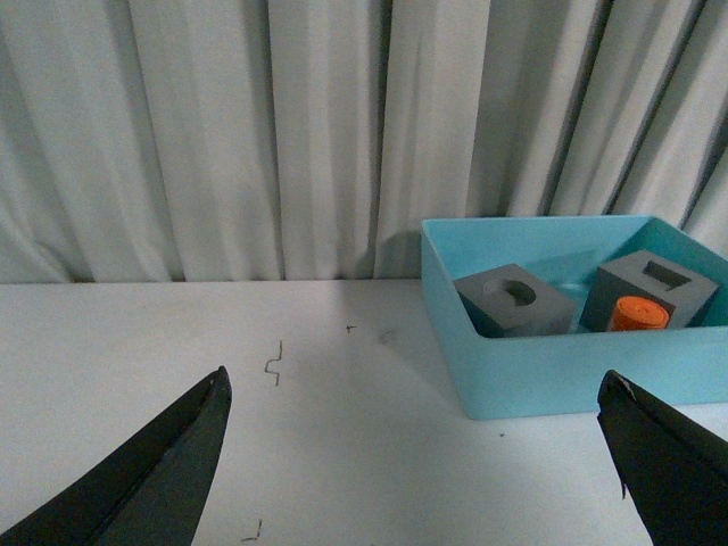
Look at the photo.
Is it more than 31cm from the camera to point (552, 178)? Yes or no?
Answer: Yes.
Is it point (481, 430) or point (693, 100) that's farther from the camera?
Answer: Comparing point (481, 430) with point (693, 100), the object at greater depth is point (693, 100).
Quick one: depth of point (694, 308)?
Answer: Seen from the camera, point (694, 308) lies at a depth of 46.0cm.
